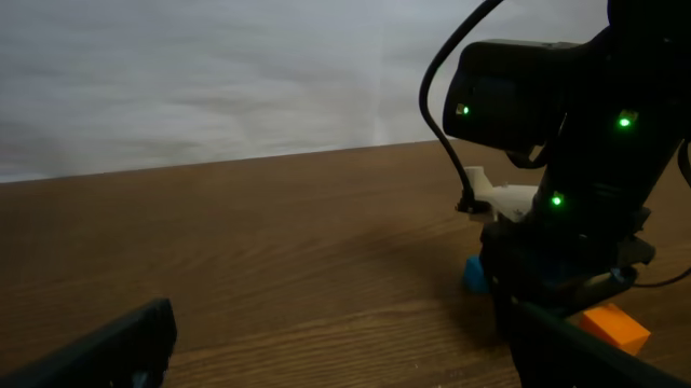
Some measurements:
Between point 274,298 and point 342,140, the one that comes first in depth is point 274,298.
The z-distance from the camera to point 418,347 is 29.5 centimeters.
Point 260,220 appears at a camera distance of 45.9 centimeters.
